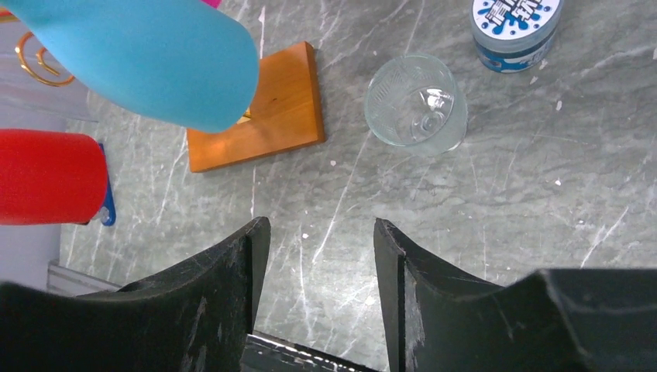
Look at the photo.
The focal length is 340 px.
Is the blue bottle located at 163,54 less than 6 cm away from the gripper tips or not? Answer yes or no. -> No
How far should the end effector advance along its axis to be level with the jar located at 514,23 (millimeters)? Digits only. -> 169
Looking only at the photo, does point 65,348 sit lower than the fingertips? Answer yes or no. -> Yes
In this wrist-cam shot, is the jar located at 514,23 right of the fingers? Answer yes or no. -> Yes
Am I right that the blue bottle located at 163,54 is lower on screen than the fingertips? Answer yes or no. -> No
